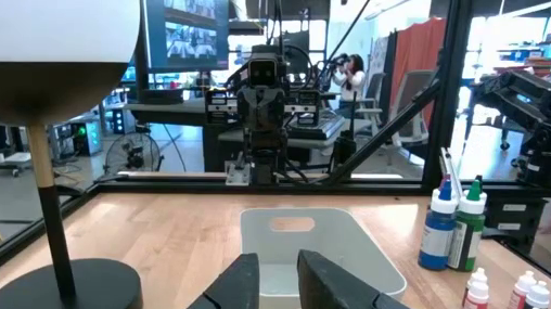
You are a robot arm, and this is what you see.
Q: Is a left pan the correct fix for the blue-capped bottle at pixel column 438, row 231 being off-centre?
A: no
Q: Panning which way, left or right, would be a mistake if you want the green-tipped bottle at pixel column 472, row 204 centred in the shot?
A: left
